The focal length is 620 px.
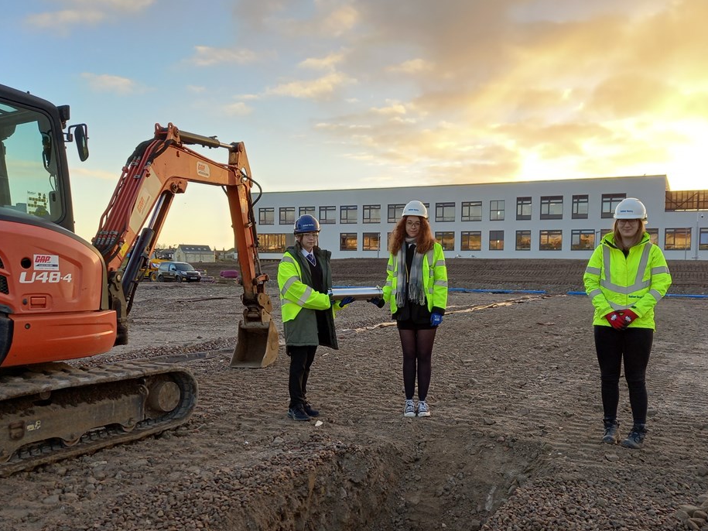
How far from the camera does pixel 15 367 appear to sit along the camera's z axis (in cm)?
516

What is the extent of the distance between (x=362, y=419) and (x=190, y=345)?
21.2 ft

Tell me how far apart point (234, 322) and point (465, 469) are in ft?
39.3

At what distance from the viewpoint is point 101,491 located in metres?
4.28

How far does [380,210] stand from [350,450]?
5572 cm

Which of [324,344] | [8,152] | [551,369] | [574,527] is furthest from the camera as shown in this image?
[551,369]

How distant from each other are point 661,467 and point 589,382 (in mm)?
3403

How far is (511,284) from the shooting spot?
33.2m

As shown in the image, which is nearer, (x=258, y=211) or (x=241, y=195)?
(x=241, y=195)

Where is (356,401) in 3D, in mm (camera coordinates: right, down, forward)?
(28, 1523, 6932)

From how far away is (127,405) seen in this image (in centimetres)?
551

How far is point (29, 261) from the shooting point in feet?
15.5

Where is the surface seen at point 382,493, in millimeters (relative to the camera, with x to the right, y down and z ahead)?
(227, 1804, 4850)

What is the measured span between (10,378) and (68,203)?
1.58m

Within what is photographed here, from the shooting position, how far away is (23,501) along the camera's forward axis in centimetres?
413

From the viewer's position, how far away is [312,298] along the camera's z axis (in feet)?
19.2

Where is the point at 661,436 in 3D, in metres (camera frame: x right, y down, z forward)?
(2.78, 1.54, 5.44)

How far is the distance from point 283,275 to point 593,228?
5038cm

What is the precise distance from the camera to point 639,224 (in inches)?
201

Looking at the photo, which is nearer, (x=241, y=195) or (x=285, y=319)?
(x=285, y=319)

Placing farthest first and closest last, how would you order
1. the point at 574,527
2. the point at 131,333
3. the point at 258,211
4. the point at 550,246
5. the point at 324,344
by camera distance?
the point at 258,211, the point at 550,246, the point at 131,333, the point at 324,344, the point at 574,527

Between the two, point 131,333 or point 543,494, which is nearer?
point 543,494

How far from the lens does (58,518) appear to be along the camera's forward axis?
12.6 feet
